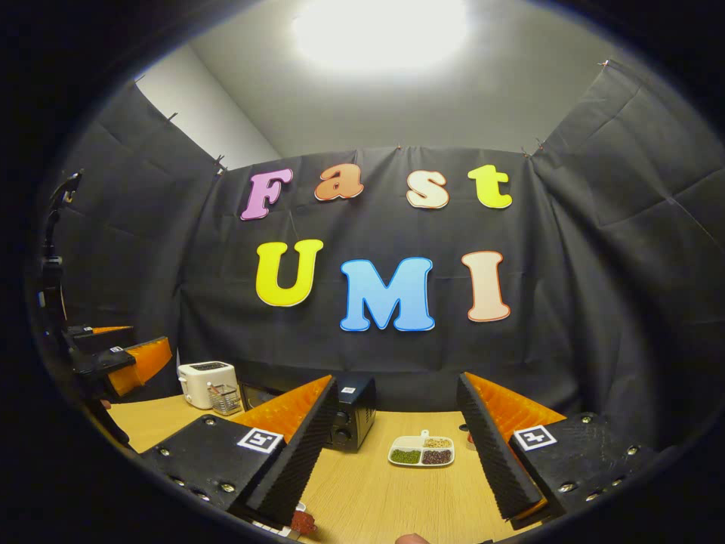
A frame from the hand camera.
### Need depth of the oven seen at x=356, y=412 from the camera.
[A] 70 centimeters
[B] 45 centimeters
[B] 45 centimeters

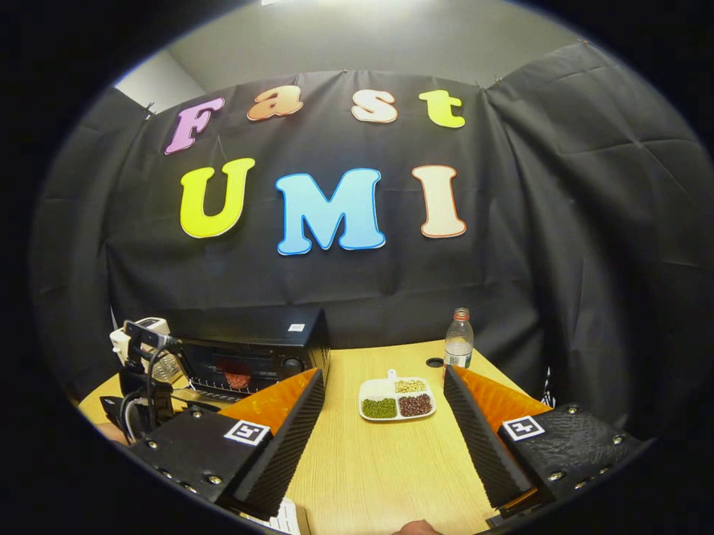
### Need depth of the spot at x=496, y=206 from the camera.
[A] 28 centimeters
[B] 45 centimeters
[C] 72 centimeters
[C] 72 centimeters

